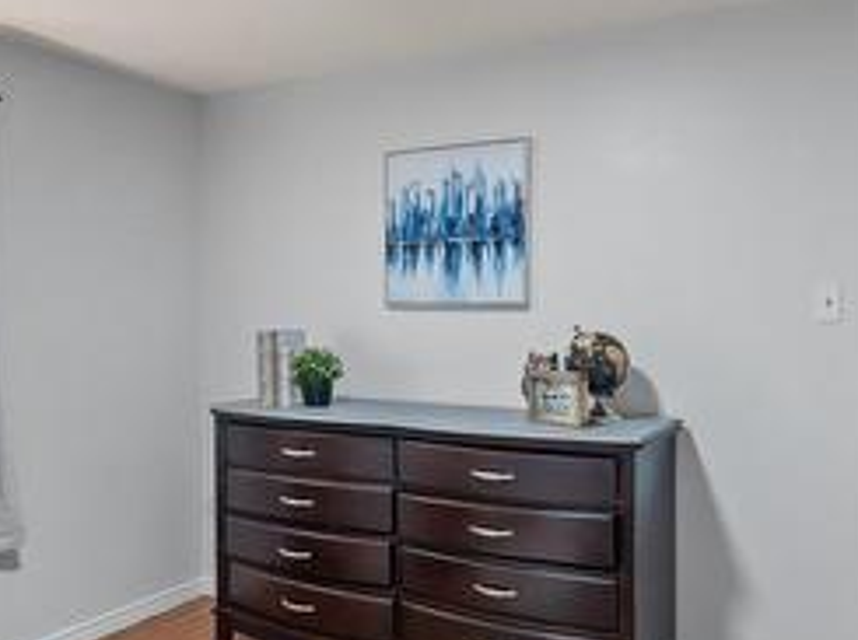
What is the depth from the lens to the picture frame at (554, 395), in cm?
285.2
